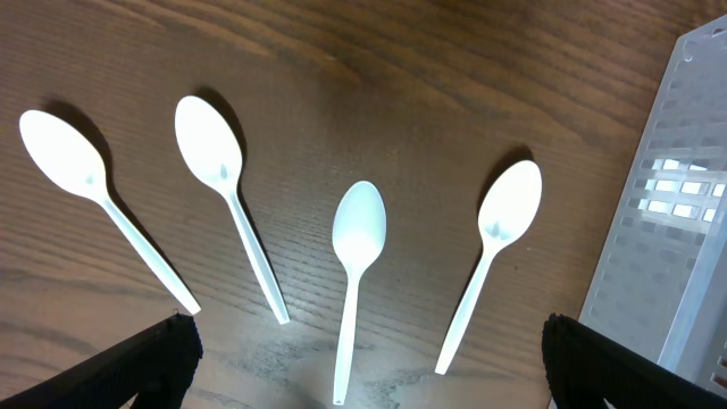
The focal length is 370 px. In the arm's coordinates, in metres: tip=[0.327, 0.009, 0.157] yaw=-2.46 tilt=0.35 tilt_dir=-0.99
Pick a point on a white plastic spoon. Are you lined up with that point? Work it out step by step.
White plastic spoon: at (359, 223)
Going straight down, the gripper lands at: (355, 229)
Gap right in the image ~ 0.003 m
Gap up in the image ~ 0.004 m
Image right, in the arm's axes = (cos(yaw), sin(yaw)) = (cos(-2.46), sin(-2.46)) = (-0.777, -0.630)
Image up, in the arm's axes = (-sin(yaw), cos(yaw)) = (0.630, -0.777)
Move = gap right * image right + gap up * image up = 0.003 * (-0.777, -0.630) + 0.004 * (0.630, -0.777) = (0.000, -0.005) m
Target = tip + move = (0.327, 0.009) + (0.000, -0.005) = (0.327, 0.004) m
Length of the move = sqrt(0.000**2 + (-0.005)**2) = 0.005 m
Lined up (within 0.02 m)? 0.005 < 0.02, so yes
